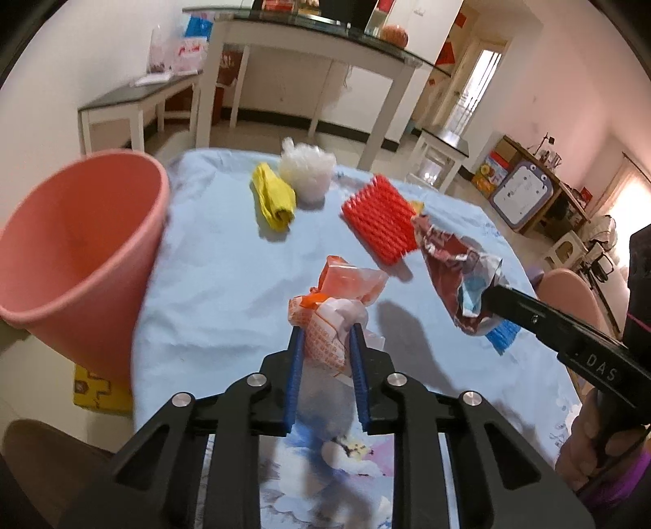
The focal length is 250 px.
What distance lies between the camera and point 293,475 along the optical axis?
0.106 metres

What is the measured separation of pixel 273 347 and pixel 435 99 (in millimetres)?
3795

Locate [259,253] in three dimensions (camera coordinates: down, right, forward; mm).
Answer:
(-13, -57, 208)

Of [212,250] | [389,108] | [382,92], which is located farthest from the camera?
[382,92]

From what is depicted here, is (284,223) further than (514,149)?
No

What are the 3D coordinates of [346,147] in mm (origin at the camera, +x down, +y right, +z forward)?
(-933, 154, 1775)

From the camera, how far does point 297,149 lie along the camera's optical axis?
0.244 meters

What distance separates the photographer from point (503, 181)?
2035mm

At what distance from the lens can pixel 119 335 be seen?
5.97 inches

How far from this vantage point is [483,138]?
2107 millimetres

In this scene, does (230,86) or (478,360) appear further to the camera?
(230,86)

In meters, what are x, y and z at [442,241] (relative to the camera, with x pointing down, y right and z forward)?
(-0.018, 0.077, 0.155)

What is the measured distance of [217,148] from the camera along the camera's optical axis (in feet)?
4.145

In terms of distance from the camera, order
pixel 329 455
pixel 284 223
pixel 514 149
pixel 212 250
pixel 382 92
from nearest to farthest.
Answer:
pixel 329 455 < pixel 212 250 < pixel 284 223 < pixel 382 92 < pixel 514 149

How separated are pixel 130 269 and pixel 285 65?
6.226ft

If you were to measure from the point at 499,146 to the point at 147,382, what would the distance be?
10.142ft

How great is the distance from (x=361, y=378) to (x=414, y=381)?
19 mm

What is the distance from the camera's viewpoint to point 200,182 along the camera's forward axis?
237mm

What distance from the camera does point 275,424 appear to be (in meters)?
0.062

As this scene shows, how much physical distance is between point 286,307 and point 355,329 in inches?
3.24

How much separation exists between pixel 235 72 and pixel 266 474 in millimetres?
1895

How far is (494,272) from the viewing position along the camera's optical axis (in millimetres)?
139

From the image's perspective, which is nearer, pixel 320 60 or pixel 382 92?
pixel 320 60
